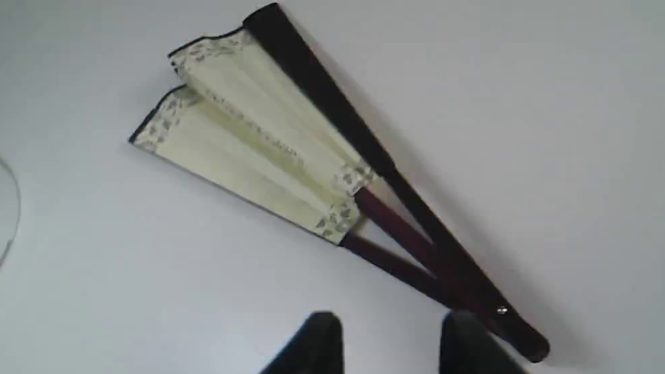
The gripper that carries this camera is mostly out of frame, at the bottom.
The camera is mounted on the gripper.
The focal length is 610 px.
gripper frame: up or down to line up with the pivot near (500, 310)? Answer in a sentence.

For pointing at the pivot near (500, 310), the required vertical shift in the end effector's frame is down.

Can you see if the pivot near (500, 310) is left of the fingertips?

nope

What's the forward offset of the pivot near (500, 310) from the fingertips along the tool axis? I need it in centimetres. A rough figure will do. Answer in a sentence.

The along-axis distance from the fingertips to the pivot near (500, 310) works out to 16 centimetres.

